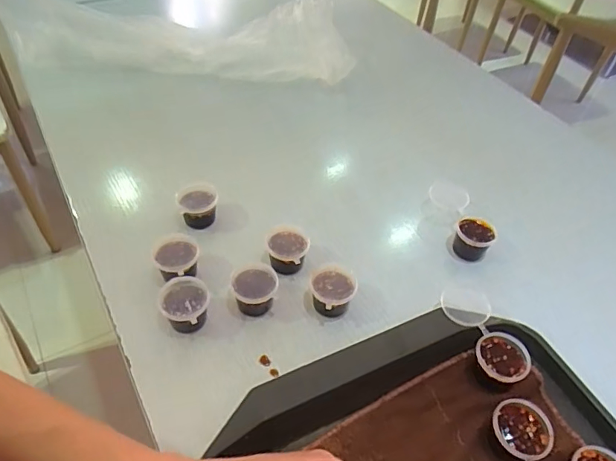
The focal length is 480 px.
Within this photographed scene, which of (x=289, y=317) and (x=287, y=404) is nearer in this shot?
(x=287, y=404)

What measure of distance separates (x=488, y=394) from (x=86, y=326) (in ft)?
3.37

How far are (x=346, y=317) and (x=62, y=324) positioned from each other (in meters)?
0.99

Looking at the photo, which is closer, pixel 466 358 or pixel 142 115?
pixel 466 358

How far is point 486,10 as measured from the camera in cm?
189.6

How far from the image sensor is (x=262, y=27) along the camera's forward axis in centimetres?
67.1

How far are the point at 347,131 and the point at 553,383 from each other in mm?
455

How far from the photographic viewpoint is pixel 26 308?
1.20 metres

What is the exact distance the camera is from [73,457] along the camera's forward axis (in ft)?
0.83

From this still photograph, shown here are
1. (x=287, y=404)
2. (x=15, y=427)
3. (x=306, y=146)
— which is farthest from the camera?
(x=306, y=146)

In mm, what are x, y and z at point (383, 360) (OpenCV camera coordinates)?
(57, 98, 361)

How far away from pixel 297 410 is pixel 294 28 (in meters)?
0.52

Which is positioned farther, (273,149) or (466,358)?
(273,149)

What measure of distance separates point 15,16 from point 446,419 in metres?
0.68

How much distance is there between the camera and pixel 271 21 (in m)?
0.69

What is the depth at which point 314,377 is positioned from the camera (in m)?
0.35

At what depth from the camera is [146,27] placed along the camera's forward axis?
654 mm

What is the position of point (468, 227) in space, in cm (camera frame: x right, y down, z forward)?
(15.3, -0.2, 45.5)

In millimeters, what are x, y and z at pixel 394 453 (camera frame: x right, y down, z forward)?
(61, 156, 334)

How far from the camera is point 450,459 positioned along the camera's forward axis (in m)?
0.33

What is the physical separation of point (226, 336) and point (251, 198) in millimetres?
479

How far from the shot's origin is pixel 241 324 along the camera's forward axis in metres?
0.40

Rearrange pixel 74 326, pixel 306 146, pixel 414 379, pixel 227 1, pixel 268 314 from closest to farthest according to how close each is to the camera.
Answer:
pixel 414 379, pixel 268 314, pixel 306 146, pixel 227 1, pixel 74 326
